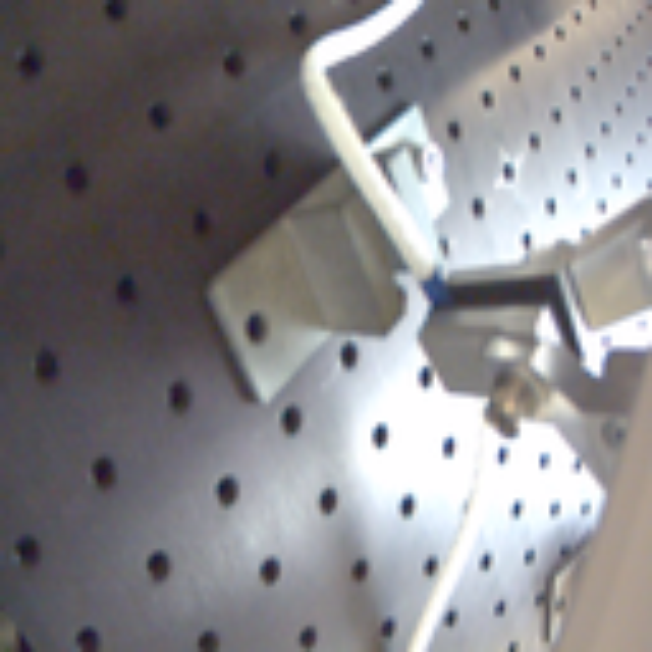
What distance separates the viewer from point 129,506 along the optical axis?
130mm

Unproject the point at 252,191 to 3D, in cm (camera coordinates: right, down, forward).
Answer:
(-2.2, -2.9, 14.7)

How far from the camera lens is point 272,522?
15.5cm

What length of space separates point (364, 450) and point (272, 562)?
0.04 metres

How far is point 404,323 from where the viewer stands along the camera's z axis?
7.17 inches

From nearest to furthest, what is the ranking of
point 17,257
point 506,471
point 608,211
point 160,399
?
point 17,257, point 160,399, point 506,471, point 608,211

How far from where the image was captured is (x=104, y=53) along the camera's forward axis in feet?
0.40

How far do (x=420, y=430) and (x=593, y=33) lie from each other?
0.21 m

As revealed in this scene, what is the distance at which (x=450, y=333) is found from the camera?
4.80 inches

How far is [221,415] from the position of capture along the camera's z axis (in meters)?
0.14

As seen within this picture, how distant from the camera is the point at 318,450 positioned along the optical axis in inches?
6.45

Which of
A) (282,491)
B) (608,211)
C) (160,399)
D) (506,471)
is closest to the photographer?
(160,399)

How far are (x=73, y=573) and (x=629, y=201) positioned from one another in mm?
319

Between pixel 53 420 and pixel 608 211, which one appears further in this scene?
pixel 608 211

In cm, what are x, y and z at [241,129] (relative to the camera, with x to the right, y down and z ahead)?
(-2.5, -4.2, 14.4)

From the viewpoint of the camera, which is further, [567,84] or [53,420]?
[567,84]

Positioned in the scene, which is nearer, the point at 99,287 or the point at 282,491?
the point at 99,287

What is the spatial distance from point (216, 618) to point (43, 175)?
0.337 feet

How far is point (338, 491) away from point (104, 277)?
88 mm

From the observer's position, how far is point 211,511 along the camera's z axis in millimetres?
144

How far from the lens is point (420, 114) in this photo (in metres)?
0.18

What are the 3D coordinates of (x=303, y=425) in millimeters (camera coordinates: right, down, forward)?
(-8, 22, 160)

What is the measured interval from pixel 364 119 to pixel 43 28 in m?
0.10
